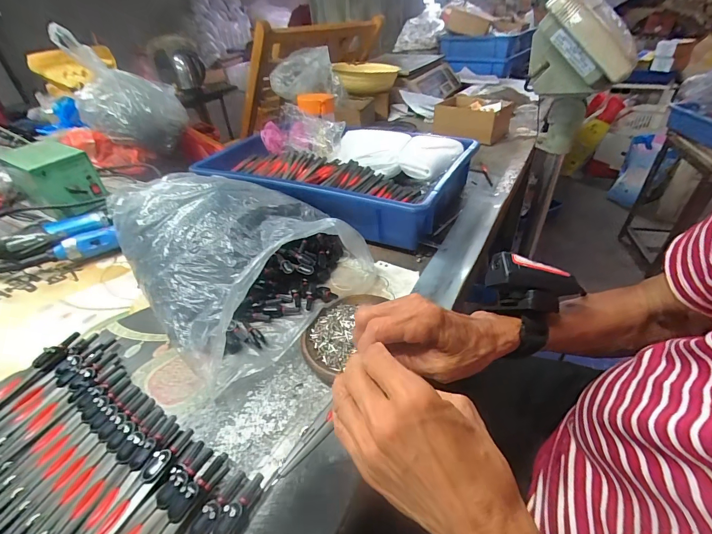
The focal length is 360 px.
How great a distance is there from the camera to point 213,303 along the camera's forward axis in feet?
1.274

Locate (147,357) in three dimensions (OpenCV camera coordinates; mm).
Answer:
(-222, 96, 378)

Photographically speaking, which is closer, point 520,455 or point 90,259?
point 520,455

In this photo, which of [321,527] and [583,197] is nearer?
[321,527]

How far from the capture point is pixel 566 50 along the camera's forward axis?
0.531 m

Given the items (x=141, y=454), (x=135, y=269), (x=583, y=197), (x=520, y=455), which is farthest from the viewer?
(x=583, y=197)

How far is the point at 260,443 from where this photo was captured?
0.976ft

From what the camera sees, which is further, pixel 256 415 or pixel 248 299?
pixel 248 299

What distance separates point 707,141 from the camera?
43.74 inches

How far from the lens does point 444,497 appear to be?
170 millimetres

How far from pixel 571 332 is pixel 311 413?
0.240 meters

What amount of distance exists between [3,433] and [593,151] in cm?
228.9

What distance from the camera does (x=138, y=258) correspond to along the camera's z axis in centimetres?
44.6

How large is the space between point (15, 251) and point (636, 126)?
2.467 metres

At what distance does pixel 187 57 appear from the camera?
1.849 meters

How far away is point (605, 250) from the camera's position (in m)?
1.548

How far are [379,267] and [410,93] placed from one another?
74.3 cm

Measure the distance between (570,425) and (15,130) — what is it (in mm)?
2053

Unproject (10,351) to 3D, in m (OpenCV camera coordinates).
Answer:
(-0.380, 0.093, 0.391)

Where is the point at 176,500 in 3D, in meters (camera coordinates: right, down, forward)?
(-0.117, 0.153, 0.233)

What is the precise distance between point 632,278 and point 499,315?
5.152 ft

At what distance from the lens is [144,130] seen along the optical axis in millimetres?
830

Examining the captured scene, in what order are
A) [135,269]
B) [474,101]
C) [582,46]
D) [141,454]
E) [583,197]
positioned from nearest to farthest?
[141,454] → [135,269] → [582,46] → [474,101] → [583,197]
